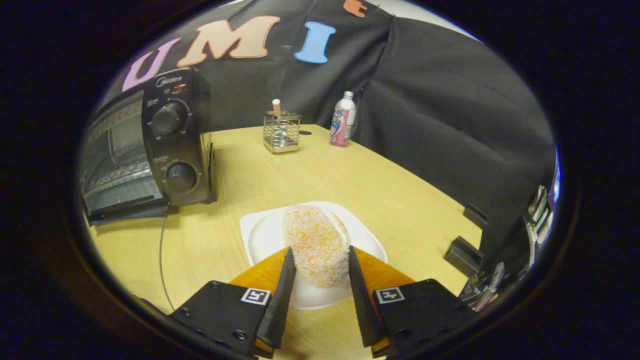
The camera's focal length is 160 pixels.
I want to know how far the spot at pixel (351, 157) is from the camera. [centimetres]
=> Approx. 41.9 centimetres
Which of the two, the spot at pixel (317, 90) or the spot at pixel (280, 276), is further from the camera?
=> The spot at pixel (317, 90)
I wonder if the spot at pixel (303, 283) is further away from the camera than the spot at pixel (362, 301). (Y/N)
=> Y
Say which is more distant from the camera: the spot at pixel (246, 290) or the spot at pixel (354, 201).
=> The spot at pixel (354, 201)
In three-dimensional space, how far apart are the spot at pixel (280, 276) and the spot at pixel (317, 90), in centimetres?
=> Approx. 76.0 centimetres
